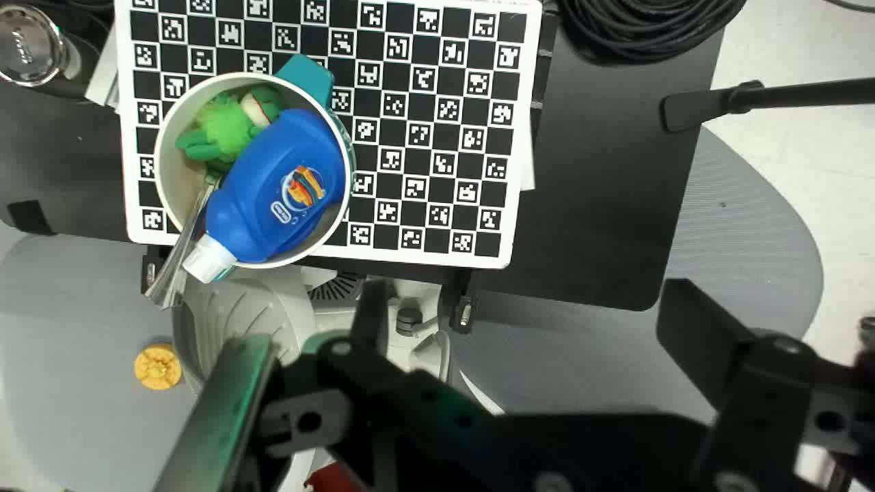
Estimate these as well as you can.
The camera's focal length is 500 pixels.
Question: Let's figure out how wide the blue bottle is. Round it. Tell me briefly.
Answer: The true width of the blue bottle is 7 centimetres.

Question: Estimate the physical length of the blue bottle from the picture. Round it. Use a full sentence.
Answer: The true length of the blue bottle, not its pixel size, is 13 centimetres.

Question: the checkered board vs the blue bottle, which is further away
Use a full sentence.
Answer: Ranking the checkered board and the blue bottle by depth, the farther comes out as the checkered board.

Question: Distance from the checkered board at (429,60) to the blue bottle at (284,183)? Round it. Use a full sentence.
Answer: Between the blue bottle at (284,183) and the checkered board at (429,60), the distance is 15 centimetres.

